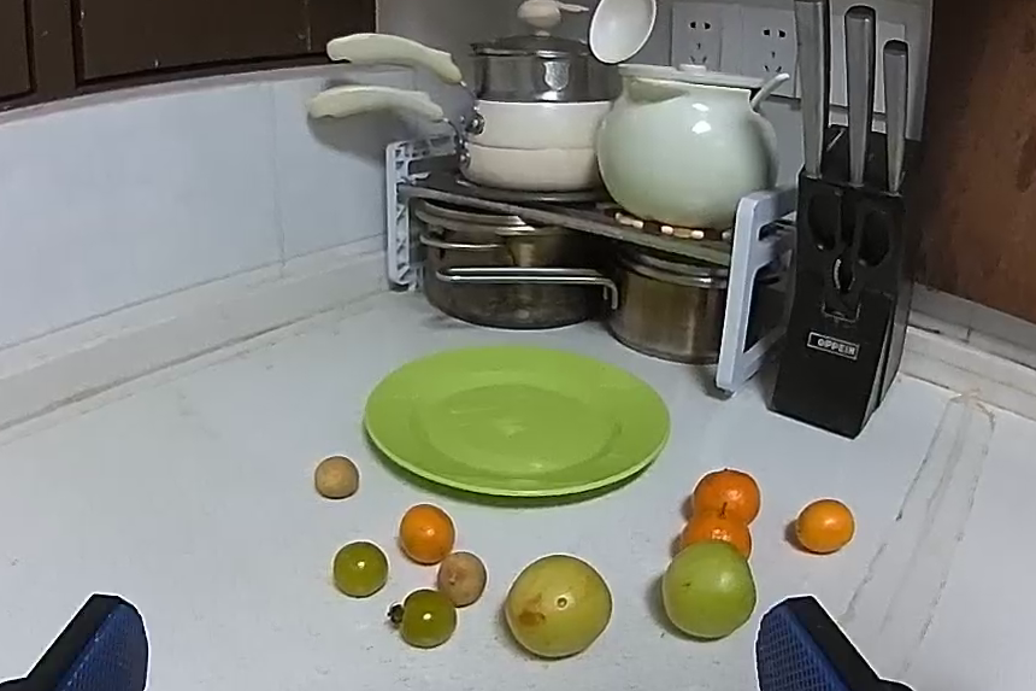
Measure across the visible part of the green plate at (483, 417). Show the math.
True size ≈ 21.9 cm
Edges: (365, 421), (669, 421)
Size in pixels = 669 − 365 = 304 px
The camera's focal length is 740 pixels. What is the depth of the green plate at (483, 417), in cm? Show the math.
Distance from the camera = focal length × true size ÷ size in pixels = 740 × 21.9 ÷ 304 = 53.3 cm
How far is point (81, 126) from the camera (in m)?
0.537
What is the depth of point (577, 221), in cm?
62.3
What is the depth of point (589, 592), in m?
0.334
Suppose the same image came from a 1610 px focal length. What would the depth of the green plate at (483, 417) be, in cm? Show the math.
Distance from the camera = focal length × true size ÷ size in pixels = 1610 × 21.9 ÷ 304 = 116.0 cm
